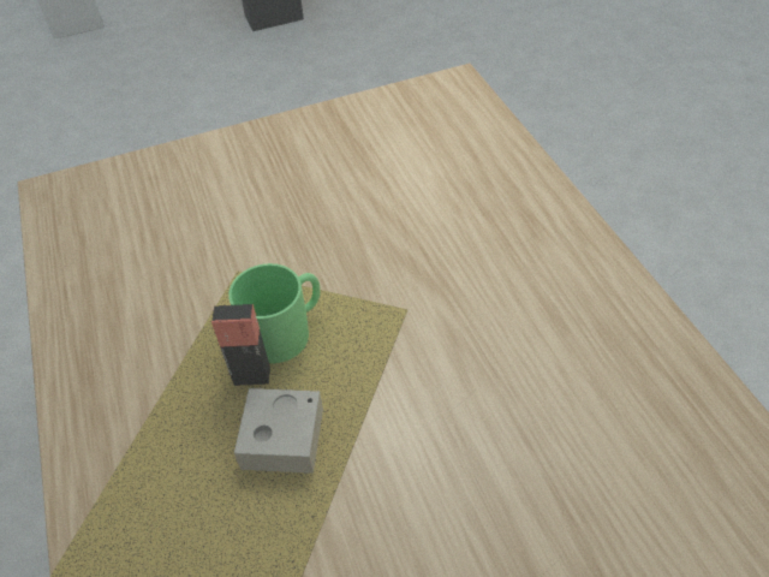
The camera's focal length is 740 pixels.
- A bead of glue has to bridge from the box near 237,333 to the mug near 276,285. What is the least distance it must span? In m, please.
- 0.005 m
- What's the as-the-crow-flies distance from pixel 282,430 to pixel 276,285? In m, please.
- 0.200 m
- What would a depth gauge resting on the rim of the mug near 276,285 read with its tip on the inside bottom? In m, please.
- 0.086 m
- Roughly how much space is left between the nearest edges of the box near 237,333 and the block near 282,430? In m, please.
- 0.029 m
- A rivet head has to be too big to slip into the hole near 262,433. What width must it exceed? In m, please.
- 0.021 m
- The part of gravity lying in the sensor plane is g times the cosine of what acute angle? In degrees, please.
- 49 degrees
